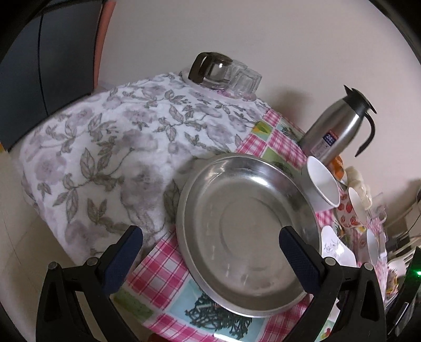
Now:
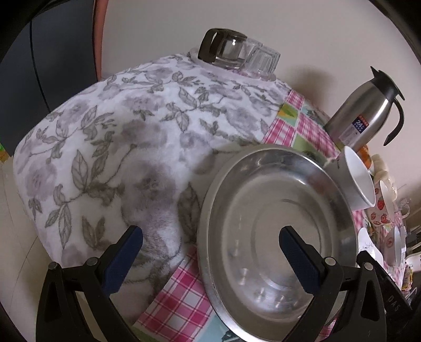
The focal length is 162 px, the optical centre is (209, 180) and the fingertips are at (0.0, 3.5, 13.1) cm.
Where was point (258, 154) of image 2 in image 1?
[227, 160]
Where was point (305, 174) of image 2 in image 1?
[269, 178]
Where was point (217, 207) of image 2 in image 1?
[192, 197]
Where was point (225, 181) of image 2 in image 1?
[198, 179]
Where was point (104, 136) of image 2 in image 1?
[108, 139]
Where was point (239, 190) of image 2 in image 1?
[210, 186]
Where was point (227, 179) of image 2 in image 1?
[200, 178]
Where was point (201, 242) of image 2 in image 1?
[178, 224]
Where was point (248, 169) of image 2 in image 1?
[218, 171]
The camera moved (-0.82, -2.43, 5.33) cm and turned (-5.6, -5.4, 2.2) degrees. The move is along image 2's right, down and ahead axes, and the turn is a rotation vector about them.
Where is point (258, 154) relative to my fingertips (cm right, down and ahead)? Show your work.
Same point in image 1: (227, 160)
Lens distortion: too large to triangulate
Estimated depth ~ 17.3 cm
Right of the camera ~ 5.4 cm
Down from the camera ~ -2.9 cm
Offset = (right, down, depth) - fingertips = (5.4, -2.9, 17.3) - (0.0, 3.5, 13.1) = (5.4, -6.4, 4.2) cm
Is that point where the fingertips would close? no
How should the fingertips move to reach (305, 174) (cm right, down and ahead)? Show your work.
Same point in image 1: (269, 178)
Lens distortion: too large to triangulate
Estimated depth ~ 20.3 cm
Right of the camera ~ 13.8 cm
Down from the camera ~ -0.9 cm
Offset = (right, down, depth) - fingertips = (13.8, -0.9, 20.3) - (0.0, 3.5, 13.1) = (13.8, -4.4, 7.2) cm
Is that point where the fingertips would close? no
